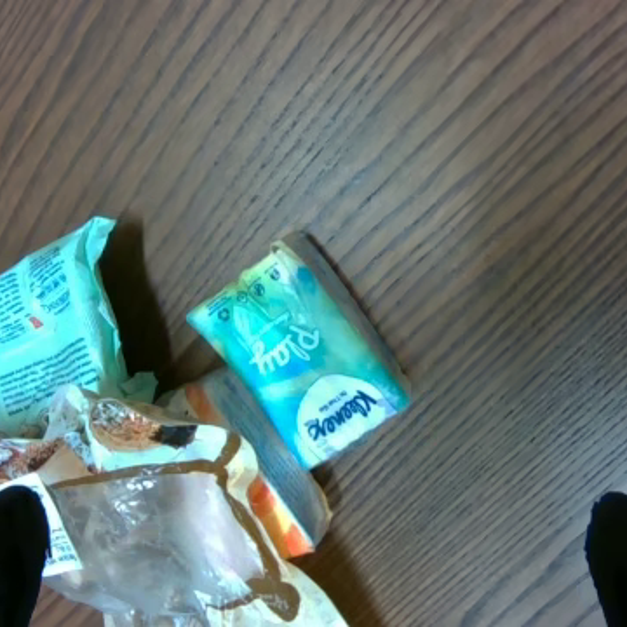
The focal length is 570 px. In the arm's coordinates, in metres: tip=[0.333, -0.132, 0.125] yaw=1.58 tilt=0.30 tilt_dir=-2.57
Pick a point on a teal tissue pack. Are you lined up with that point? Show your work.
Teal tissue pack: pixel (298, 377)
Where the gripper would land: (371, 361)
Gap right in the picture: about -0.026 m
Gap up in the picture: about -0.007 m
Picture right, in the arm's axes = (cos(yaw), sin(yaw)) = (cos(1.58), sin(1.58)) = (-0.009, 1.000)
Picture up, in the arm's axes = (-sin(yaw), cos(yaw)) = (-1.000, -0.009)
Move = gap right * picture right + gap up * picture up = -0.026 * (-0.009, 1.000) + (-0.007) * (-1.000, -0.009) = (0.007, -0.026) m
Target = tip + move = (0.333, -0.132) + (0.007, -0.026) = (0.340, -0.158) m
Distance to move = sqrt(0.007^2 + (-0.026)^2) = 0.027 m
Lined up (within 0.02 m)? 0.027 >= 0.02, so no
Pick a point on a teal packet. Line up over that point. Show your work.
Teal packet: pixel (4, 331)
Where the gripper would land: (371, 361)
Gap right in the picture: about -0.149 m
Gap up in the picture: about 0.001 m
Picture right, in the arm's axes = (cos(yaw), sin(yaw)) = (cos(1.58), sin(1.58)) = (-0.009, 1.000)
Picture up, in the arm's axes = (-sin(yaw), cos(yaw)) = (-1.000, -0.009)
Move = gap right * picture right + gap up * picture up = -0.149 * (-0.009, 1.000) + 0.001 * (-1.000, -0.009) = (0.000, -0.149) m
Target = tip + move = (0.333, -0.132) + (0.000, -0.149) = (0.333, -0.281) m
Distance to move = sqrt(0.000^2 + (-0.149)^2) = 0.149 m
Lined up to begin with (within 0.02 m)? 0.149 >= 0.02, so no
